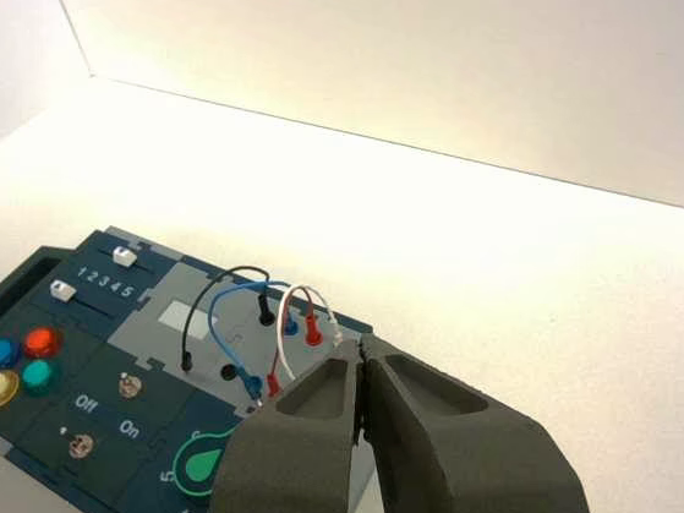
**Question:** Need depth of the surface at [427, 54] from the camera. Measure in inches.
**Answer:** 22.4 in.

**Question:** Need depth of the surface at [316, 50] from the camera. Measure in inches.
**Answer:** 25.0 in.

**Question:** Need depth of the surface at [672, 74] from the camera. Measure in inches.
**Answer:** 18.7 in.

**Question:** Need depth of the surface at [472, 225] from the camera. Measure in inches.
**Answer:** 22.9 in.

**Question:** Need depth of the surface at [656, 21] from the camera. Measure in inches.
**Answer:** 17.8 in.

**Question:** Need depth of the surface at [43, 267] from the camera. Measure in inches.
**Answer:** 20.0 in.

